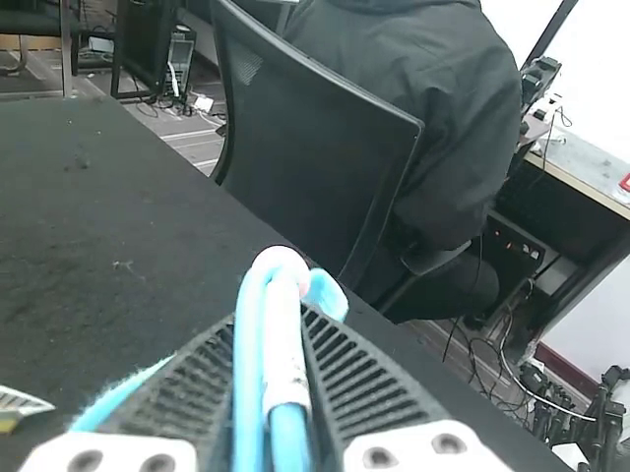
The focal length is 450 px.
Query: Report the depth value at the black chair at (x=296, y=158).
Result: 74.9 cm.
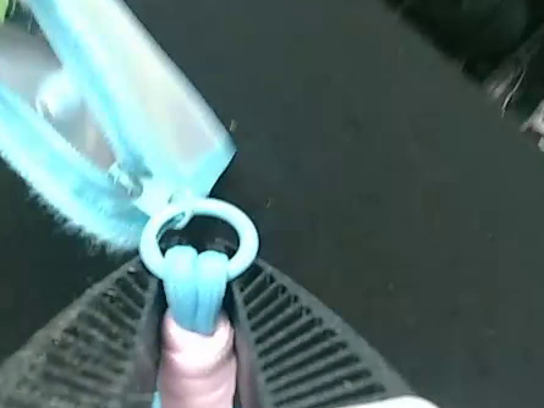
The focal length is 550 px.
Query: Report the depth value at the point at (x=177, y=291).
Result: 11.5 cm.
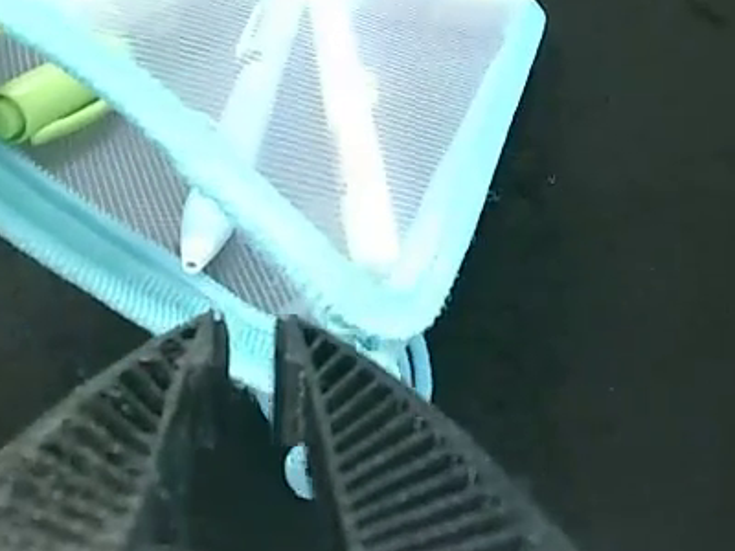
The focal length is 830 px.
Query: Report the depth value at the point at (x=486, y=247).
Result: 28.5 cm.
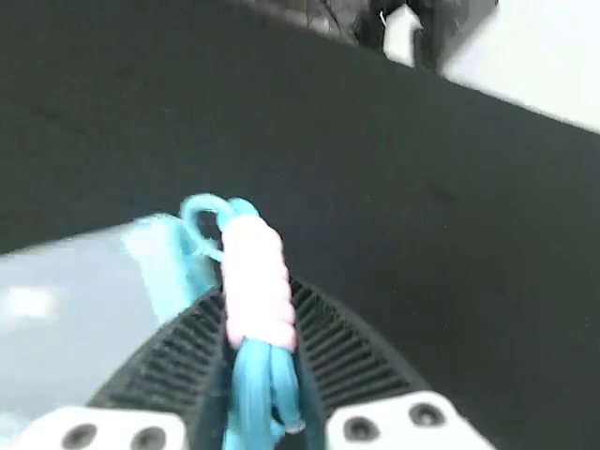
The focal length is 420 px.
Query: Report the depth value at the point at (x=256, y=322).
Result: 10.8 cm.
